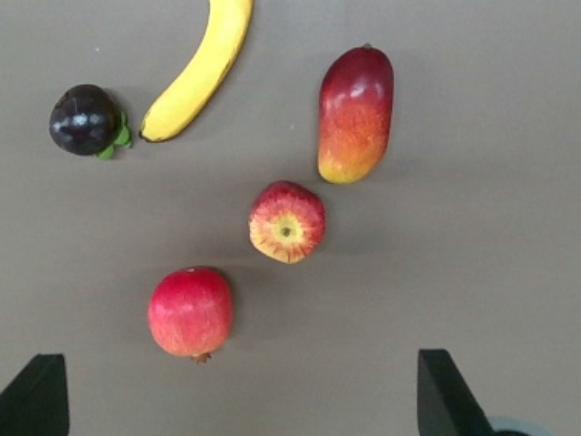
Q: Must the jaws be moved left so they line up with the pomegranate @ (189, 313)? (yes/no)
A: Yes.
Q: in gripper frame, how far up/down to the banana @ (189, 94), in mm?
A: The TCP, moving up or down in gripper coordinates to center on the banana @ (189, 94), needs to go 71 mm up.
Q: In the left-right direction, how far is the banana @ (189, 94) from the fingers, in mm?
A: Roughly 72 mm to the left.
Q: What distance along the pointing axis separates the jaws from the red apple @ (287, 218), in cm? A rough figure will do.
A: Roughly 34 cm ahead of the tips.
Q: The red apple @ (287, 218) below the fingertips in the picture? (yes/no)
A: No.
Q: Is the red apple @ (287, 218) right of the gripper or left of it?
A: Right!
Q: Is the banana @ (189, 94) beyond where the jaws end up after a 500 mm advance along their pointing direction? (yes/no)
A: No.
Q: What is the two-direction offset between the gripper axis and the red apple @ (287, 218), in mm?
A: The alignment correction needed for the red apple @ (287, 218) in the gripper frame is 13 mm to the right and 35 mm down.
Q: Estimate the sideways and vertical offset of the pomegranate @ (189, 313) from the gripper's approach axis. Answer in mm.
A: It's 73 mm to the left and 121 mm down in the gripper's frame.
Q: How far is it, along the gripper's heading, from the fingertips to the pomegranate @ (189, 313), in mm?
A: 347 mm more.
